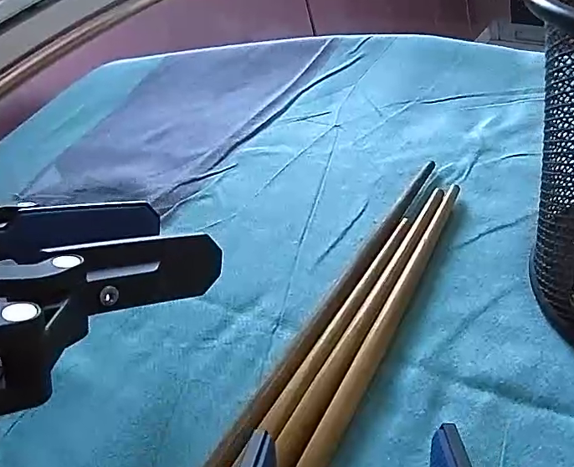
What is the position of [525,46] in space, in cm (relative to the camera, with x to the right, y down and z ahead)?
(105.1, -90.3, 208.1)

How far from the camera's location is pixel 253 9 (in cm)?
94.0

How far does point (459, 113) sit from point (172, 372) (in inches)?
7.39

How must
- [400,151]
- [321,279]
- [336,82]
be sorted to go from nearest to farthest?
[321,279] → [400,151] → [336,82]

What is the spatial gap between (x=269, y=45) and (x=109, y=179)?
162mm

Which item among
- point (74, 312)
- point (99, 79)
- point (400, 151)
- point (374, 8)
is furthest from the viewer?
point (374, 8)

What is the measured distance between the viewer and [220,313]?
185mm

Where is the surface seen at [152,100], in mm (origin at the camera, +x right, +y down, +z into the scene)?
(-103, -104, 377)

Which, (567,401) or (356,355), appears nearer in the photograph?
(567,401)

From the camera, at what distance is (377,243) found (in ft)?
0.609

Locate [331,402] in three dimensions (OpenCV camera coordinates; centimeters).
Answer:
(1.2, 4.7, 13.9)

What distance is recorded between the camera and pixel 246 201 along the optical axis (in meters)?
0.237

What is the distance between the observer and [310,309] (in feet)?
0.574

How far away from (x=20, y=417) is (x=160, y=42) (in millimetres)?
726

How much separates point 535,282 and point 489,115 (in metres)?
0.121

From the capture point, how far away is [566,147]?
0.117 metres

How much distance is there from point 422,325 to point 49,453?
136 millimetres

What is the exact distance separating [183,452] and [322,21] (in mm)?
1145

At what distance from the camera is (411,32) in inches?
60.70

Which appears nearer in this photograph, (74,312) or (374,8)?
(74,312)

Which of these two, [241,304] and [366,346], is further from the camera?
[241,304]

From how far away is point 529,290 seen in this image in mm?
156

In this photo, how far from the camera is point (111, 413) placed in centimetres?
16.3
